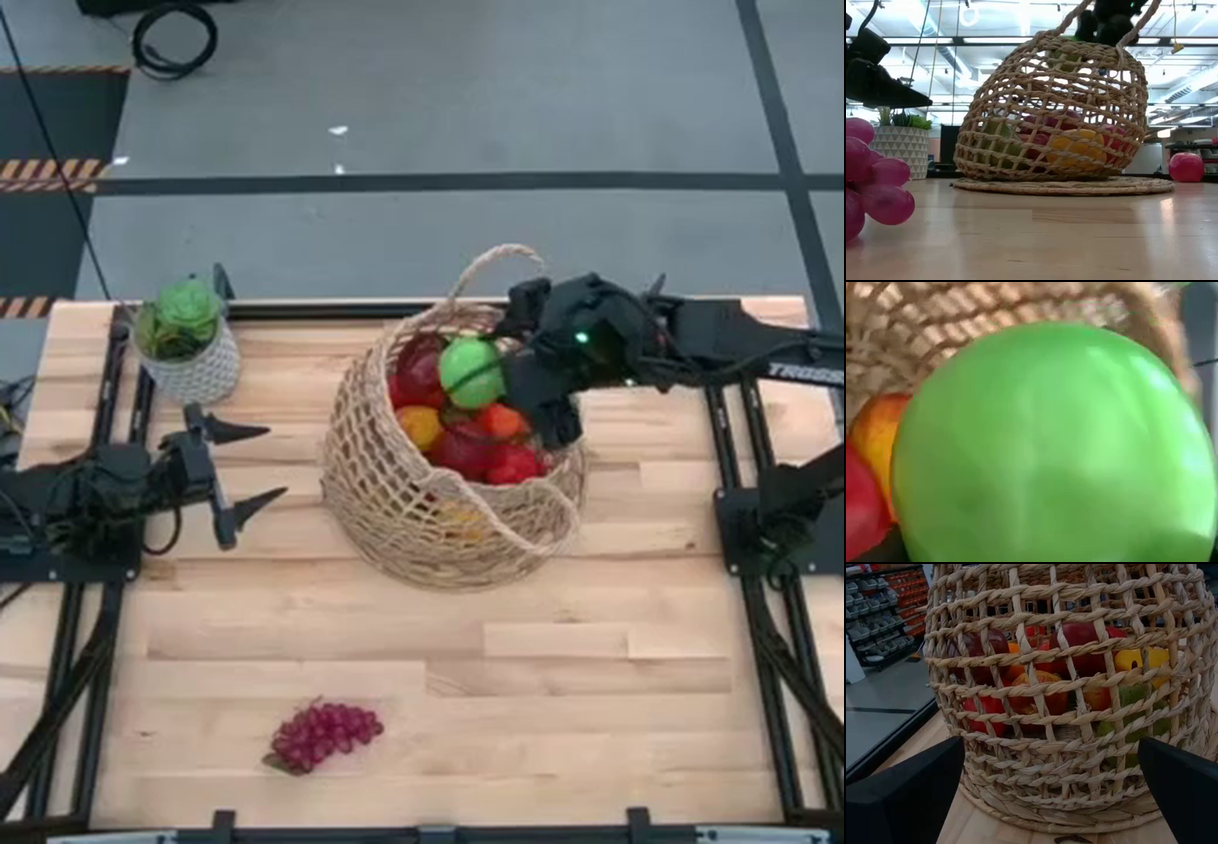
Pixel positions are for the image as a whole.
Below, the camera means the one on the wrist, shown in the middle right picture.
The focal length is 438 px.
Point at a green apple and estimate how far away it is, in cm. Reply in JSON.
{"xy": [1054, 484], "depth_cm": 7.8}
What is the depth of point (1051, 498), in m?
0.078
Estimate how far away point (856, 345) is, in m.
0.339
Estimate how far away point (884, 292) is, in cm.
33.4
